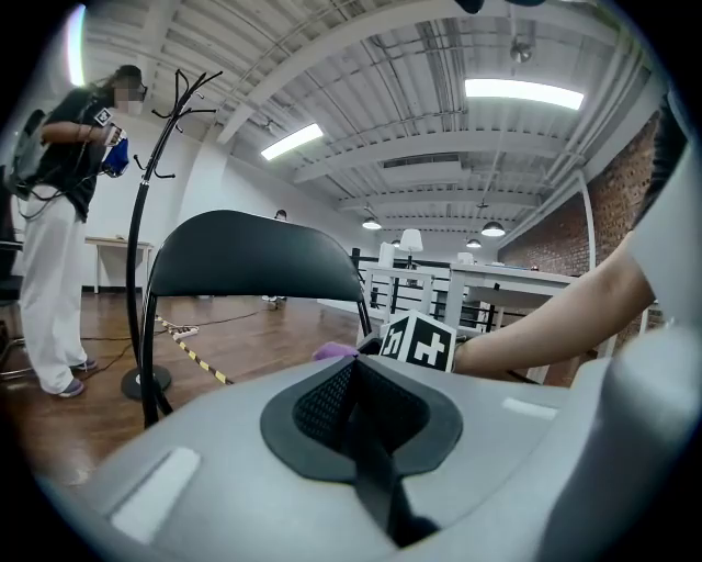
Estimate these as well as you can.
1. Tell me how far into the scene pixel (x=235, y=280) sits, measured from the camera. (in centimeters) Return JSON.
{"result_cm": 26.4}
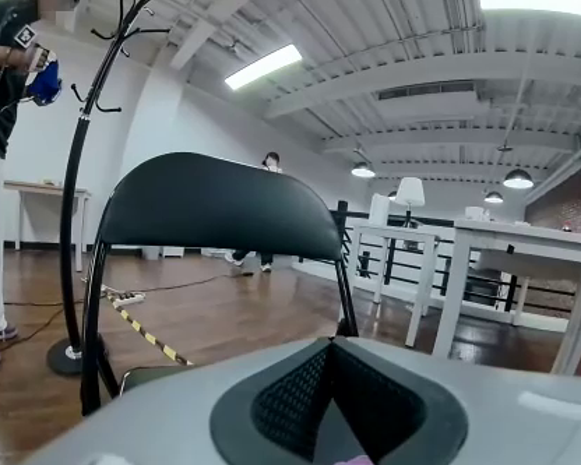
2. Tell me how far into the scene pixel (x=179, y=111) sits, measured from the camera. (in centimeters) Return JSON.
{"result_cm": 278.5}
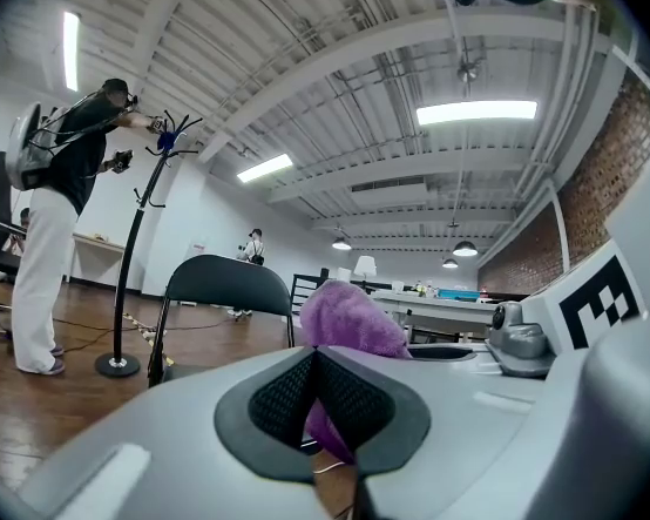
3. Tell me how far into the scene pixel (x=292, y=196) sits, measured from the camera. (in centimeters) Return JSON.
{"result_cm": 374.1}
